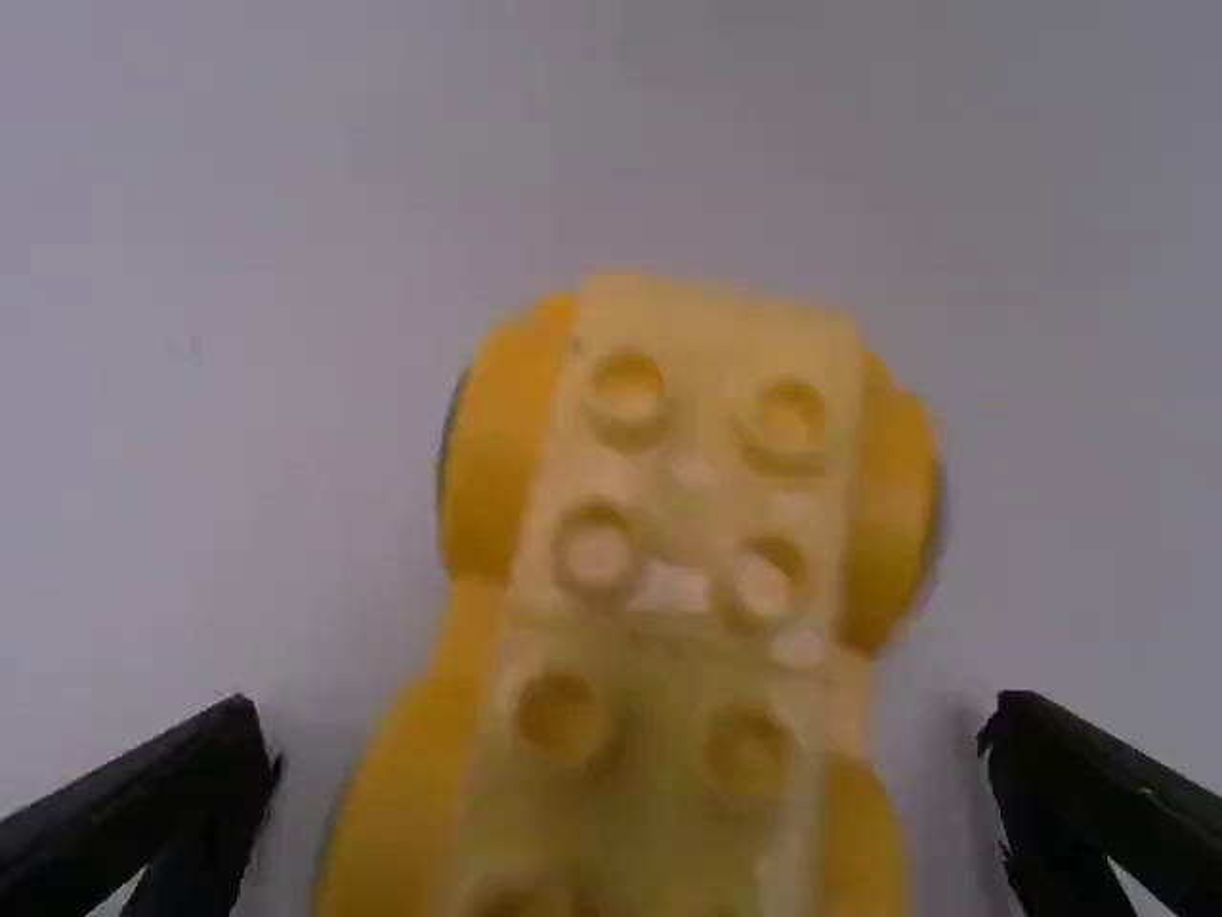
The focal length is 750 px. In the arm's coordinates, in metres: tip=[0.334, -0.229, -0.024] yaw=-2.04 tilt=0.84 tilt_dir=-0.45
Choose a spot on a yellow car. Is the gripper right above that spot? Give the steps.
Yellow car: at (671, 490)
Where the gripper would land: (631, 736)
Error right in the image ~ 0.005 m
Error up in the image ~ 0.023 m
Image right, in the arm's axes = (cos(yaw), sin(yaw)) = (cos(-2.04), sin(-2.04)) = (-0.452, -0.892)
Image up, in the arm's axes = (-sin(yaw), cos(yaw)) = (0.892, -0.452)
Move = error right * image right + error up * image up = 0.005 * (-0.452, -0.892) + 0.023 * (0.892, -0.452) = (0.018, -0.015) m
New position = tip + move = (0.334, -0.229) + (0.018, -0.015) = (0.352, -0.244) m
Distance to move = sqrt(0.018**2 + (-0.015)**2) = 0.023 m
Lined up (within 0.02 m)? 0.023 >= 0.02, so no
